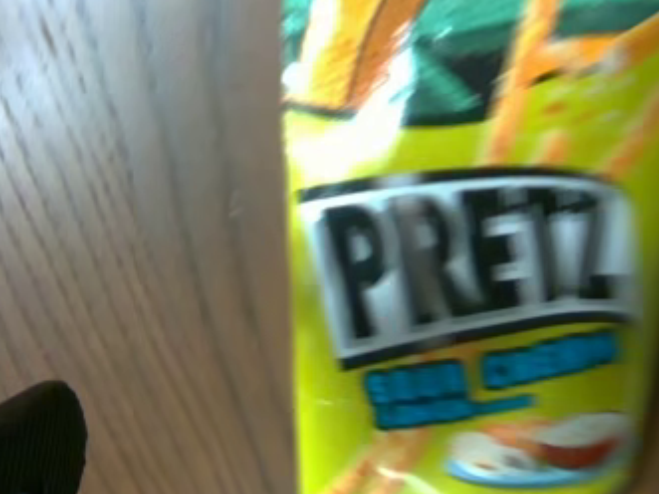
Moving forward 8 cm along where it's aimed, does the hand stay short of the pretzel packet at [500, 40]? Reply YES or NO.
NO
Where is the pretzel packet left-right relative to the gripper fingers, and how far? A rough figure will do.
Roughly 2 cm to the right for the pretzel packet.
Vertical misalignment, gripper frame, to the pretzel packet: how much and which way? A rough figure will do.
5 cm up relative to the gripper axis.
